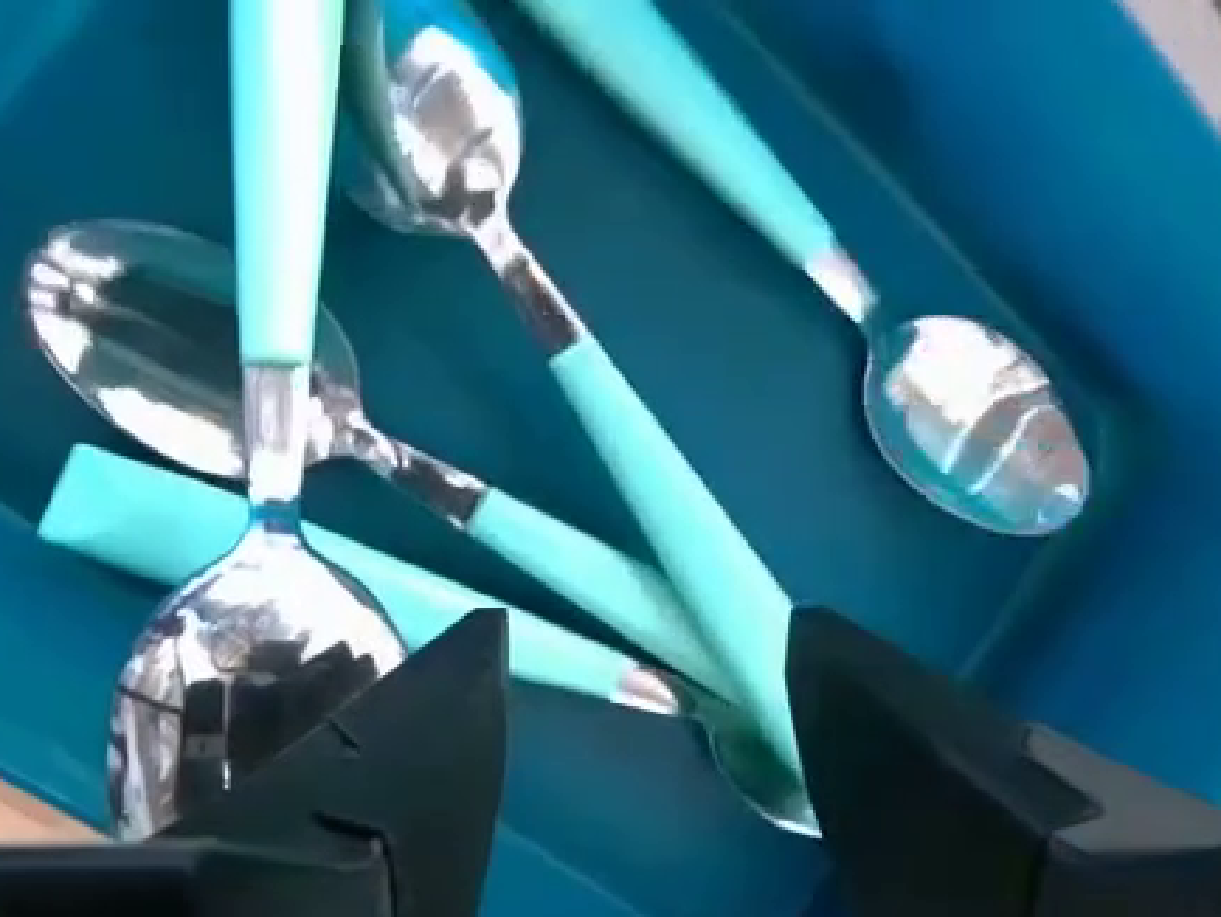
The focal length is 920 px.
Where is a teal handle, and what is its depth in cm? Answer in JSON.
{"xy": [285, 299], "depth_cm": 13.5}
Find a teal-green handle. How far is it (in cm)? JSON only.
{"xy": [730, 589], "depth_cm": 17.7}
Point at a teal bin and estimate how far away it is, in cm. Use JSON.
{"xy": [1002, 150], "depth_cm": 18.3}
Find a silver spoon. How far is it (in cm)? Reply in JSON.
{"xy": [265, 642], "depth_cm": 11.9}
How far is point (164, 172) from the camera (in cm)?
16.6
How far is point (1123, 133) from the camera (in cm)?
16.3
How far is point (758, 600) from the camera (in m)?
0.179
